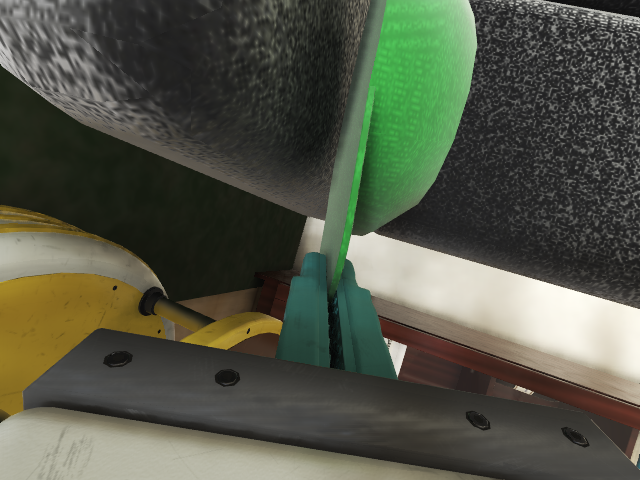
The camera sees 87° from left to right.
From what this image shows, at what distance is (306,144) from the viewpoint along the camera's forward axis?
0.273 metres

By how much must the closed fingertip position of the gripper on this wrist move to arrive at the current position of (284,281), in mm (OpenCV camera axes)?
(-145, 147, 1155)

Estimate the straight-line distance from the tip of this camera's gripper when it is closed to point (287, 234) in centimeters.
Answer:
139.3

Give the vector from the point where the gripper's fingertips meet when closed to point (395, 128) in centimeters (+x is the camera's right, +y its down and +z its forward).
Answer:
(2.9, -6.7, -4.2)

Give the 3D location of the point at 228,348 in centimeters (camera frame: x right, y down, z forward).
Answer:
(-8.0, 9.4, 29.1)

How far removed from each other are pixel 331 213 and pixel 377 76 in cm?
9.0

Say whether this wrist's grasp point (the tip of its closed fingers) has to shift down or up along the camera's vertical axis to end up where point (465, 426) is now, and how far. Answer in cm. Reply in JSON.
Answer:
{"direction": "down", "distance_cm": 1.7}

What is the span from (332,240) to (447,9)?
0.357 feet

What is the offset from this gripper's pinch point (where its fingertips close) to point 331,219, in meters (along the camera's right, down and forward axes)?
(0.004, -0.032, 0.013)

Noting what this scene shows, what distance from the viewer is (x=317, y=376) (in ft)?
0.229

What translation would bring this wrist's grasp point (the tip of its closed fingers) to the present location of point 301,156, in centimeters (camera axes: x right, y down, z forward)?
(-1.8, -8.9, 9.3)

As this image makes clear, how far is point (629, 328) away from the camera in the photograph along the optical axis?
4.549 feet

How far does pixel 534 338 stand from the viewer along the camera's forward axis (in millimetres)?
1475

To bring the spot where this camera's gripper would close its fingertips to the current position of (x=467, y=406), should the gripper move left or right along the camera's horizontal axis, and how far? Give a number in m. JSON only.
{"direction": "right", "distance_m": 0.028}

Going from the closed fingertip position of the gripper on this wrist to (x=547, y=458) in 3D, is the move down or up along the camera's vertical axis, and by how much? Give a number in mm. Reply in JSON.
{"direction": "down", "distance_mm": 21}

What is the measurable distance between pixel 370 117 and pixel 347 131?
79 millimetres

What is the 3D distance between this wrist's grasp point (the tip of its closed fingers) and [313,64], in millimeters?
150

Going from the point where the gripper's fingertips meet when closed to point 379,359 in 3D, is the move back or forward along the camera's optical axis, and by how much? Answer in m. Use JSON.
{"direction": "back", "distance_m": 0.087}

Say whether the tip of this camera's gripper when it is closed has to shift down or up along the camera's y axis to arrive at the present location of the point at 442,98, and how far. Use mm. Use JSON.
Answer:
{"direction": "up", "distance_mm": 82}

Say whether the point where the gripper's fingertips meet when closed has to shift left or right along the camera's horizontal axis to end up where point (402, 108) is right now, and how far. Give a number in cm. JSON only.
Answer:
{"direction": "right", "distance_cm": 3.2}
